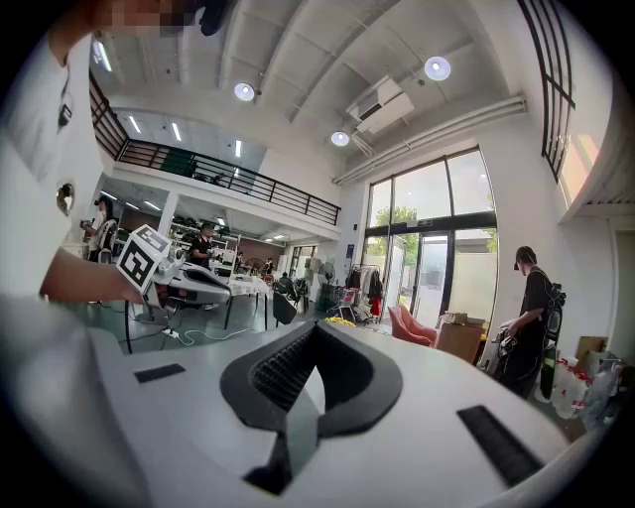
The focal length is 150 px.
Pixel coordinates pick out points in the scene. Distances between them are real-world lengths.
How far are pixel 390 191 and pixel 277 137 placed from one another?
4.41 meters

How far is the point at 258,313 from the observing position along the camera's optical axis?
3171 mm

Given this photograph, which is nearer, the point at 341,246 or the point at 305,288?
the point at 305,288

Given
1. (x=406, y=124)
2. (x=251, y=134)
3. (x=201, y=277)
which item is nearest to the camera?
(x=201, y=277)

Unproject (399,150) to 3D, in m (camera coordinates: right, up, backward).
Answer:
(2.284, 2.817, -3.513)

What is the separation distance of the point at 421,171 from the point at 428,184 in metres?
0.55

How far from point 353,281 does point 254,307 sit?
2824 mm

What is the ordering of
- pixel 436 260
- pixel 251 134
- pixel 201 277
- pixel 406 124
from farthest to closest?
pixel 251 134 > pixel 406 124 > pixel 436 260 > pixel 201 277

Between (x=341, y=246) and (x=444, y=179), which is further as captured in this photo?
(x=341, y=246)

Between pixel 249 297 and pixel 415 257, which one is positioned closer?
pixel 415 257

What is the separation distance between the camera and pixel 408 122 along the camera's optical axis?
3.35 meters

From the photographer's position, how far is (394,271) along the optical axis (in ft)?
13.04

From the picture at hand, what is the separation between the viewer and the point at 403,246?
408.4 centimetres

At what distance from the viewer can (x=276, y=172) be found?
15.366 ft

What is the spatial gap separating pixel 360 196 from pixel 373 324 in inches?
160.77

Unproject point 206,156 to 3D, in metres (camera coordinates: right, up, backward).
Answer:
(-3.429, 2.857, -3.529)

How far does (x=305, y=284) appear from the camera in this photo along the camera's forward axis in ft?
13.62

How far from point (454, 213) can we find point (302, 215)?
4.21 meters

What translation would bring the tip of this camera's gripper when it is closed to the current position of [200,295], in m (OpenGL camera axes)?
(-0.188, -0.023, -0.099)

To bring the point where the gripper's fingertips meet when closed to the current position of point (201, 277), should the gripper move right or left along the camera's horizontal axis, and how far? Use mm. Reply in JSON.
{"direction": "left", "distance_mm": 227}

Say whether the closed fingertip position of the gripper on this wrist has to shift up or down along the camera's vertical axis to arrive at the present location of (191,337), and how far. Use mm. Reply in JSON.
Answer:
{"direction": "down", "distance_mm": 1116}

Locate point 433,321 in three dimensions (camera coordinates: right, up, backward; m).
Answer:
(2.484, -1.580, -2.619)

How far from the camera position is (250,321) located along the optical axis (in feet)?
8.41

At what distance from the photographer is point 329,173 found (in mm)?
5680

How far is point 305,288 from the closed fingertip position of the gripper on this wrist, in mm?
4150

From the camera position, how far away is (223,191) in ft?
11.91

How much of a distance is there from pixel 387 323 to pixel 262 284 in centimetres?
342.6
